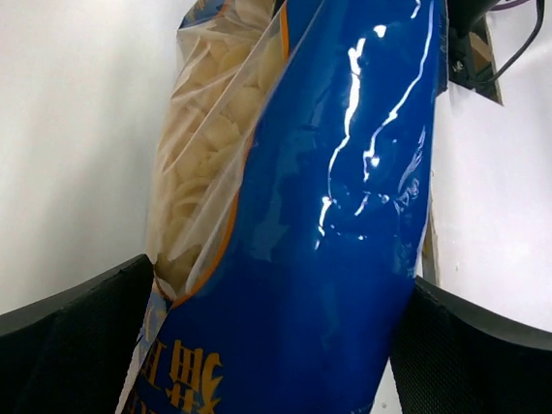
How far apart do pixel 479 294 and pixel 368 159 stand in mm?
322

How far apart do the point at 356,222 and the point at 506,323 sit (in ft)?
0.135

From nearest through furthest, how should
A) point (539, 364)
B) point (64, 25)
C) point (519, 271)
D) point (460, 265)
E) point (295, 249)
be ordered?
point (539, 364) < point (295, 249) < point (64, 25) < point (460, 265) < point (519, 271)

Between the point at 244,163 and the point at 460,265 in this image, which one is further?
the point at 460,265

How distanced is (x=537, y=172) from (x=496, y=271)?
0.535 feet

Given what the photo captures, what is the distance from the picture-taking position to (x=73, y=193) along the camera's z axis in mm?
241

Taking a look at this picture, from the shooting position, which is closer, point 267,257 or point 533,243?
point 267,257

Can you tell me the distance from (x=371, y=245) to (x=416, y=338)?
0.135 ft

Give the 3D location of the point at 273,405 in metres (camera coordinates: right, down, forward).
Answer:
(-0.001, 0.045, 0.083)

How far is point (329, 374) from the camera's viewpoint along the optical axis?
0.084m

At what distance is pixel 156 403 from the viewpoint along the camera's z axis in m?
0.096

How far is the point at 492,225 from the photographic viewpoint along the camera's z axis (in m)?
0.382

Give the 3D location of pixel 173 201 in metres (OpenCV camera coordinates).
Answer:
(-0.034, -0.002, 0.126)

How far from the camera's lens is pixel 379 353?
0.090m

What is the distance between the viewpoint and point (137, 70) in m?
0.289

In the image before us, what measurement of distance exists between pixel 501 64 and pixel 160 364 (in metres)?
0.557

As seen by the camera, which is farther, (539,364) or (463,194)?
(463,194)

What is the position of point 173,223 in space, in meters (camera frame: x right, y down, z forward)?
(-0.034, 0.006, 0.126)

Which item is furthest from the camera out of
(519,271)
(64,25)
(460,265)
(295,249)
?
(519,271)

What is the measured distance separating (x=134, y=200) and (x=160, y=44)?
13.5 cm

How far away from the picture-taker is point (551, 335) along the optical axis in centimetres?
7.6

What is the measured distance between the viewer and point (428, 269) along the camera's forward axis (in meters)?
0.334

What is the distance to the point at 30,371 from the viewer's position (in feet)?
0.255
